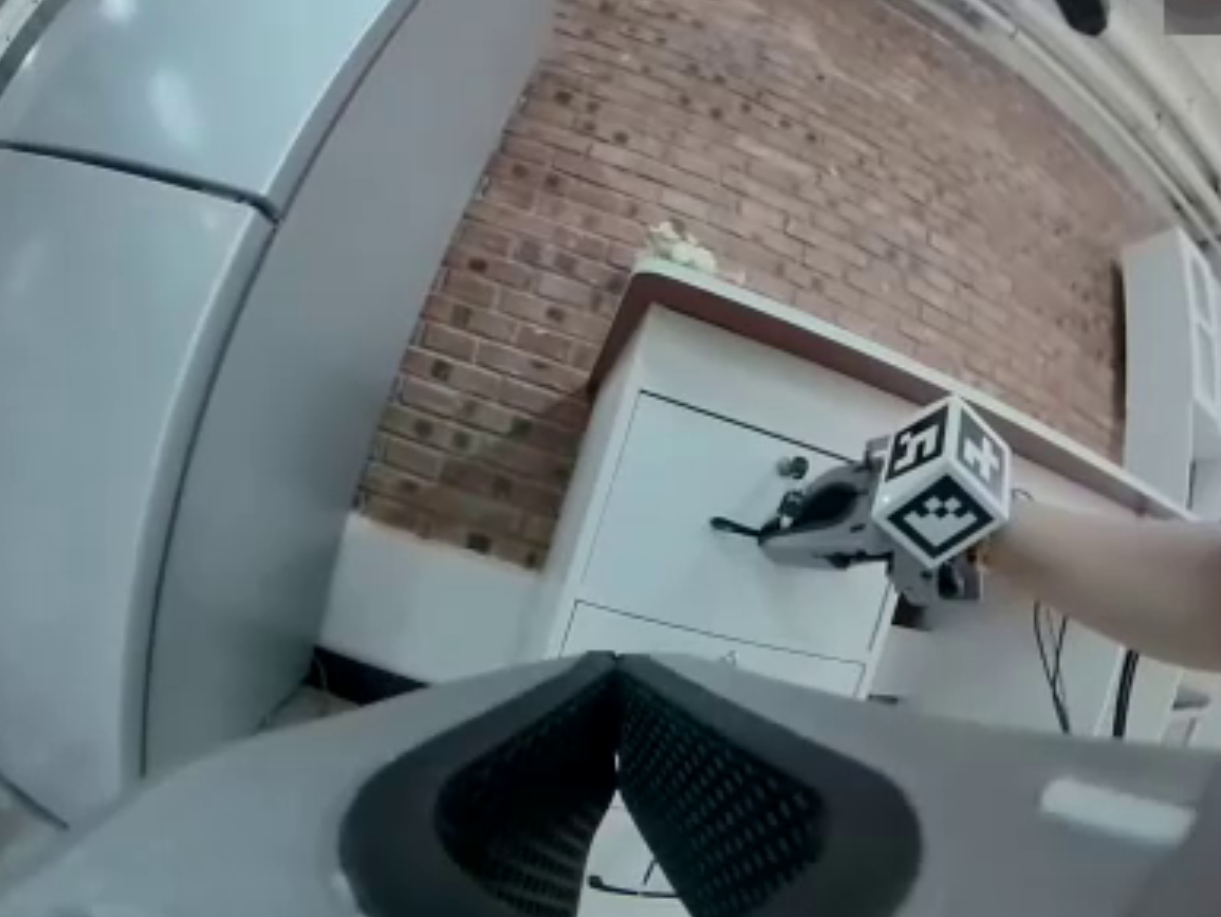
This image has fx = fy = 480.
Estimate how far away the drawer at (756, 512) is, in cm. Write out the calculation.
Physical size ≈ 18.7 cm
Endpoints: (720, 634), (778, 440)
Size in pixels = √((778 − 720)² + (634 − 440)²) = 202 px
Distance = focal length × physical size ÷ size in pixels = 480 × 18.7 ÷ 202 = 44.4 cm
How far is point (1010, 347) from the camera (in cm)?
116.1
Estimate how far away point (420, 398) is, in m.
0.913
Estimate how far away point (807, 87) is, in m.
1.126
